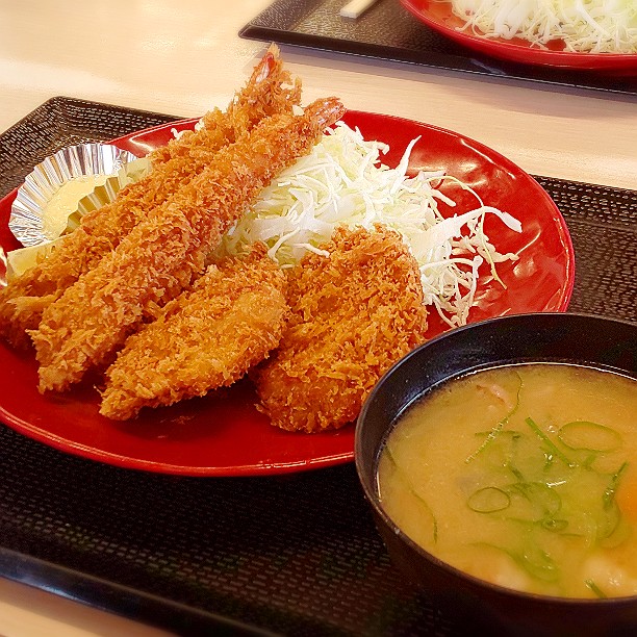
Check whether the distance from the camera to the aluminum foil cup at pixel (66,189) exceeds 0.9 m. Return a boolean. Answer: False
Distance of the sliced green onion at pixel (589,436) from the lens? Answer: 0.35 m.
Need to know if the surface at (283,489) is further from the camera than the surface at (515,182). Return a boolean. Answer: False
Tell me the distance from the viewpoint to the fried shrimp at pixel (167,248). Answer: 0.45 m.
